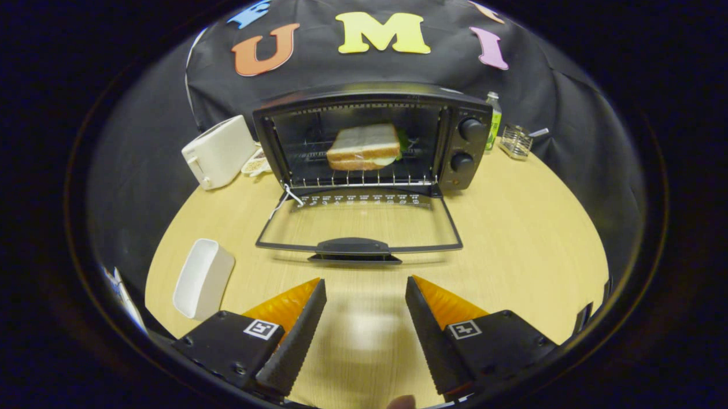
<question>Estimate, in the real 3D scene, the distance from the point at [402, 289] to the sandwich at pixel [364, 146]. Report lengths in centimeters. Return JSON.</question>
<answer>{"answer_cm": 21.6}</answer>
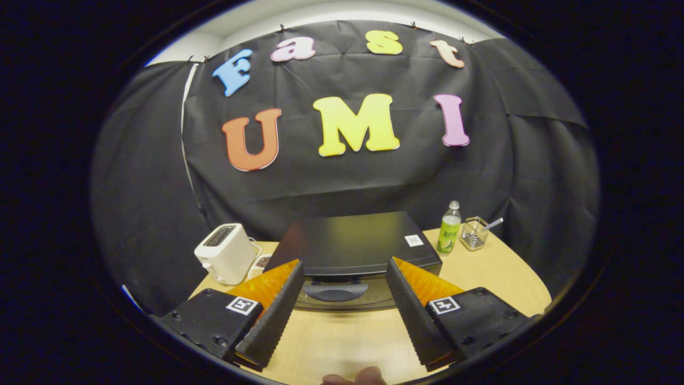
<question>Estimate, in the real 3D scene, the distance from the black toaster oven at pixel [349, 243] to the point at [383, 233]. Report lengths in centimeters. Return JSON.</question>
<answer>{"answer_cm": 7.4}</answer>
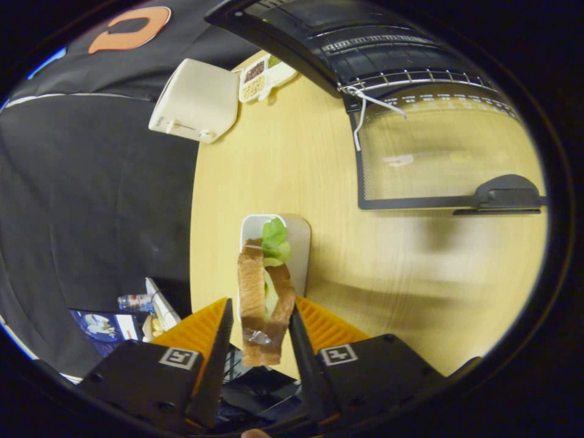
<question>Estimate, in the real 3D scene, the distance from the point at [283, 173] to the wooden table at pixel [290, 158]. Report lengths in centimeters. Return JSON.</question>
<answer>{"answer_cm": 2.5}</answer>
